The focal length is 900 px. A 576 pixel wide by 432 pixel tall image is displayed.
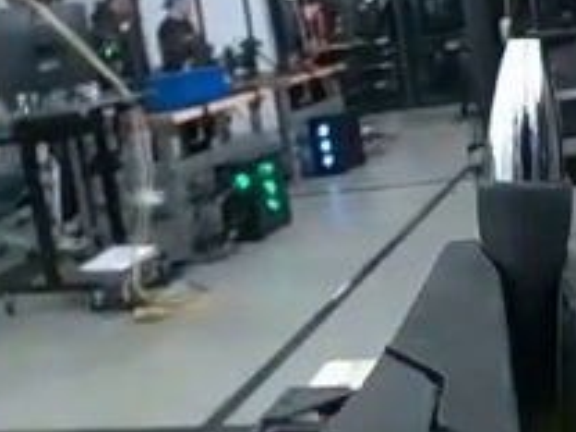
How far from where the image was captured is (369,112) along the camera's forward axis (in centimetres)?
583.7

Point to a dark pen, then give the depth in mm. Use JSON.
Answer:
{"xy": [522, 142], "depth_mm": 100}

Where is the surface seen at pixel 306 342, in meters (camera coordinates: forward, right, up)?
(3.449, 0.082, -0.464)

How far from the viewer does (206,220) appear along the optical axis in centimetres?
509.4

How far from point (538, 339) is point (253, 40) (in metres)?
5.585

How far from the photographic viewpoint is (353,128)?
19.602 feet

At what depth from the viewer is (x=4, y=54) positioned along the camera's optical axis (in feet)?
14.080

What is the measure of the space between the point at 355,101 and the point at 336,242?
1.387 meters

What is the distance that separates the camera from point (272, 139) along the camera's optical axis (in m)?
5.543

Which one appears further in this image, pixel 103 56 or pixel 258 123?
pixel 258 123

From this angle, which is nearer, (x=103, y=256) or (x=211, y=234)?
(x=103, y=256)

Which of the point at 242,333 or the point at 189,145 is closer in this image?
the point at 242,333

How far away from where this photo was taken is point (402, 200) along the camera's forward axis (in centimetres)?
532.6

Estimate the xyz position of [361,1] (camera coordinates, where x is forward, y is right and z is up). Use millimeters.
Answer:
(5616, 467, 1359)

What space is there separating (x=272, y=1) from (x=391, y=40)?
78.3 cm

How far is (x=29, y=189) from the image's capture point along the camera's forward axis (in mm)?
4556

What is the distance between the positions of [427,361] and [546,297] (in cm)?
1.9

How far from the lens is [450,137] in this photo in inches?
250.93
